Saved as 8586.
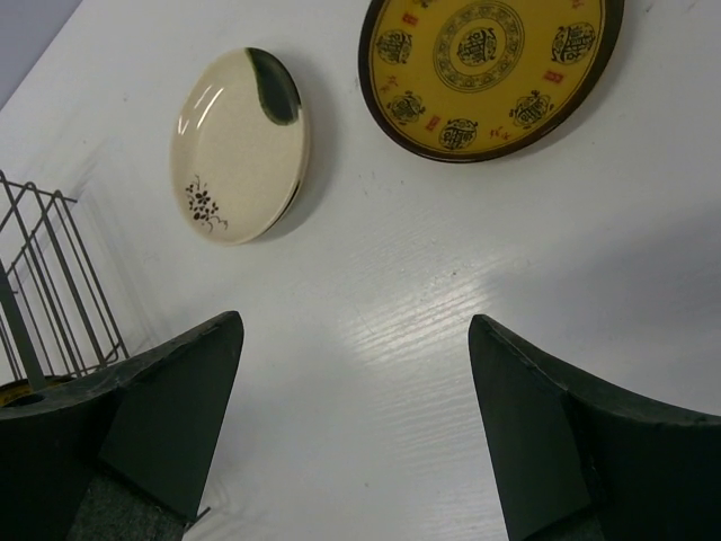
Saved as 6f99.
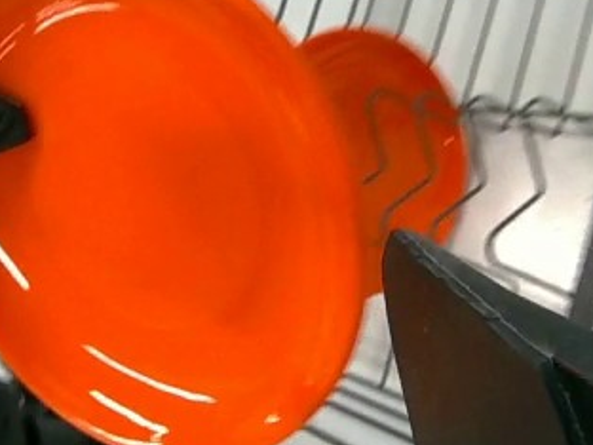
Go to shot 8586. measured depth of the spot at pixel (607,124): 233 millimeters
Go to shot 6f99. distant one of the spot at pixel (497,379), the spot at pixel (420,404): the spot at pixel (420,404)
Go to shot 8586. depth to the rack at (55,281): 506 millimeters
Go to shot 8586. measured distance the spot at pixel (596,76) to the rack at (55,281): 567 millimeters
